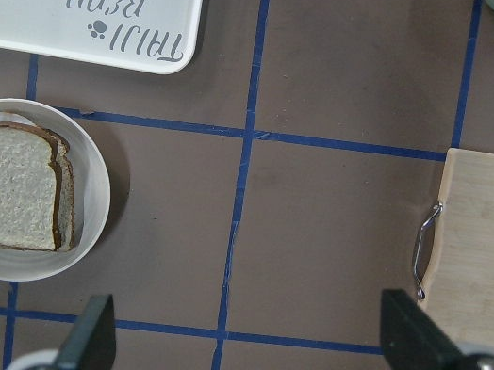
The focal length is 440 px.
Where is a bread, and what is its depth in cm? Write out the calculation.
Location: (14, 186)
Opposite edges: (14, 115), (14, 248)
Apparent size = 248 - 115 = 133 px
Real size ≈ 14.0 cm
Distance from the camera = focal length * real size / apparent size = 440 * 14.0 / 133 = 46.3 cm
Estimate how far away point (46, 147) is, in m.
0.446
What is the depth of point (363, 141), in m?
0.494
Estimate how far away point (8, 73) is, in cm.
48.1
